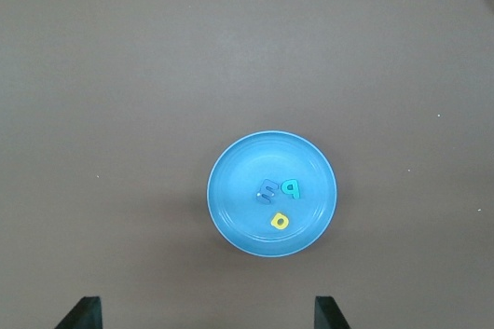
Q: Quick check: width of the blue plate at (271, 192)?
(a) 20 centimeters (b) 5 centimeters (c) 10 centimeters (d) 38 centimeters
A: a
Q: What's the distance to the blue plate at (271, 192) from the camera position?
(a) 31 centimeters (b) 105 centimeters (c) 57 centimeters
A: c
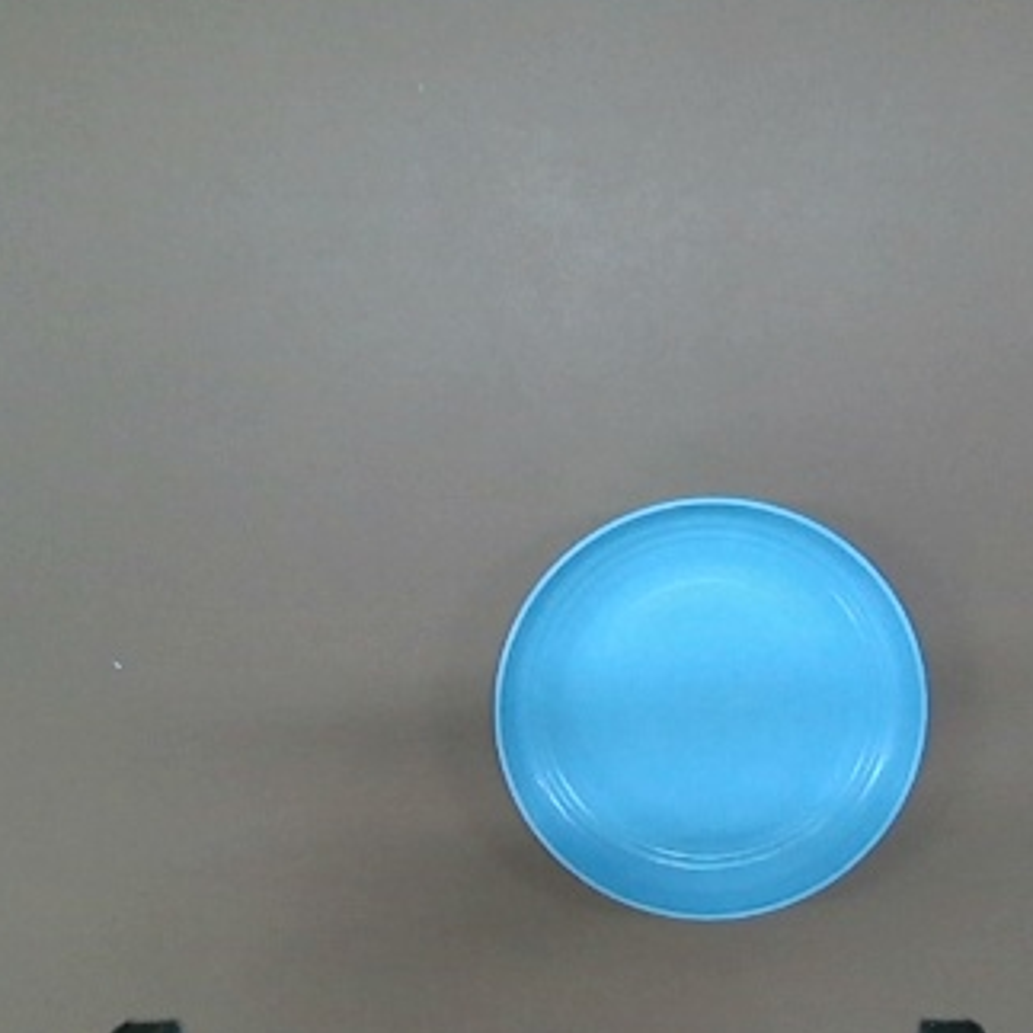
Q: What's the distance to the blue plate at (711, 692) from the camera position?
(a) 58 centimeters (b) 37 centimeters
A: a
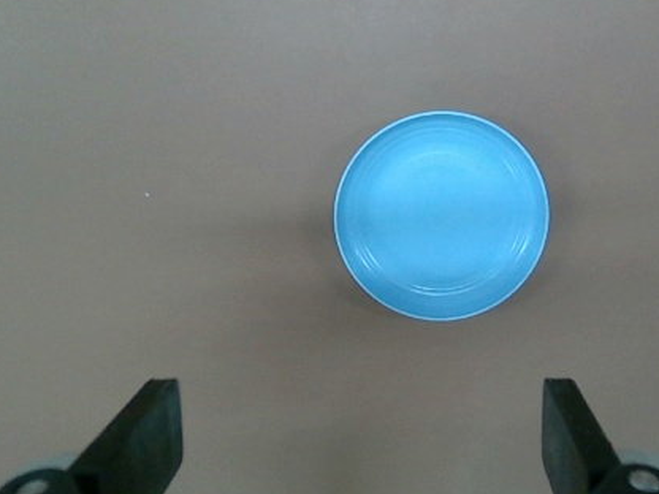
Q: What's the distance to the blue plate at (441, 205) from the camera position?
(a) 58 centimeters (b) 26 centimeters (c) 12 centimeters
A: a
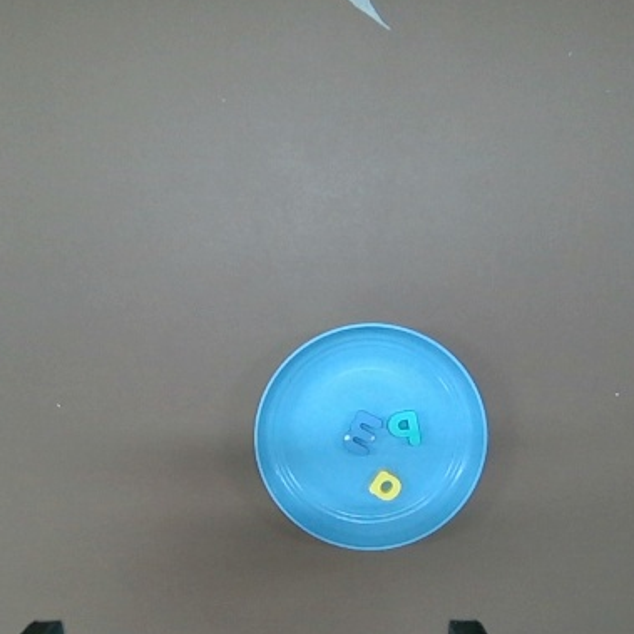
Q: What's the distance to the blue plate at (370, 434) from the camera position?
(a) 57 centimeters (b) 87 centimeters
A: a
